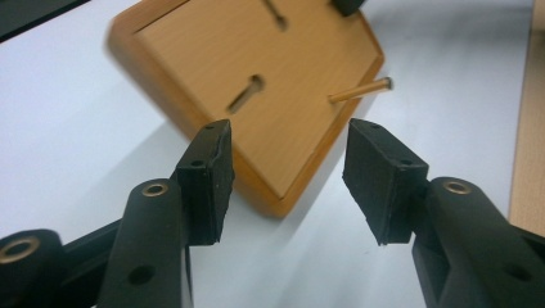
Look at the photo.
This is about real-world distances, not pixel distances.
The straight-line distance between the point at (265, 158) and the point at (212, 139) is 66 mm.
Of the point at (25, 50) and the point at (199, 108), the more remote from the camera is the point at (25, 50).
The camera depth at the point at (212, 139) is 93 mm.
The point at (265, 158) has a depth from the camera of 157 mm.
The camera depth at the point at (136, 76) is 132 mm.
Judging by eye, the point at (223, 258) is 151 mm from the camera.
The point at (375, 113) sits 218 mm from the camera.
